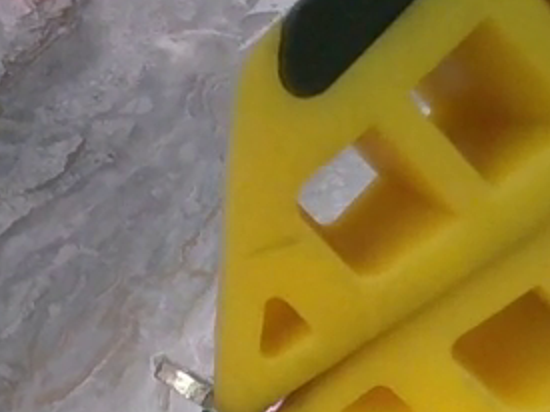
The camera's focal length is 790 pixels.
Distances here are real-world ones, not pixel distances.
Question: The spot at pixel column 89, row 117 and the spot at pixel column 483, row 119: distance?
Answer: Roughly 332 millimeters

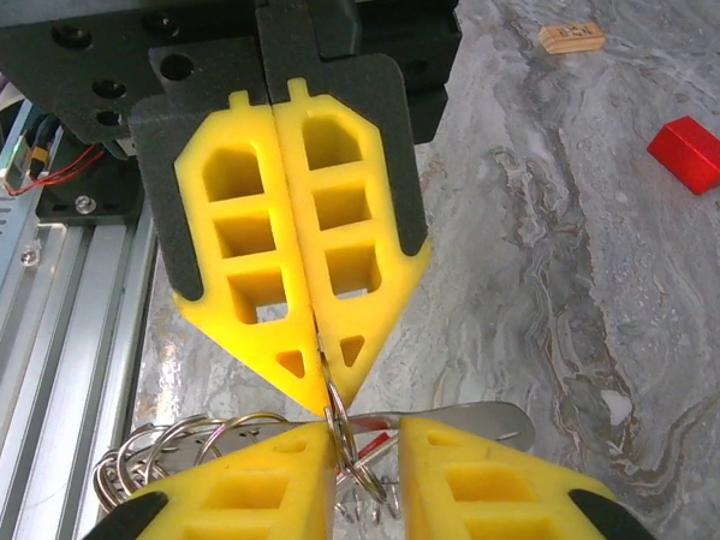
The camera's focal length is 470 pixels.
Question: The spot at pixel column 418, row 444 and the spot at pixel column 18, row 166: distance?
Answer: Roughly 391 millimeters

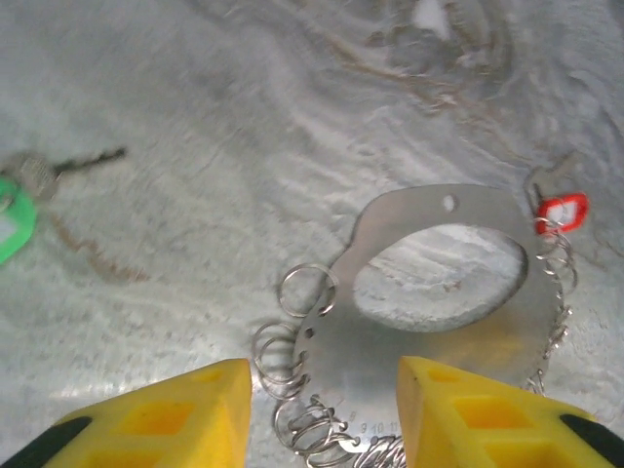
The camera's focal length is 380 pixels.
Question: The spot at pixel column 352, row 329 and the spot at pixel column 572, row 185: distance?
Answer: Roughly 173 millimeters

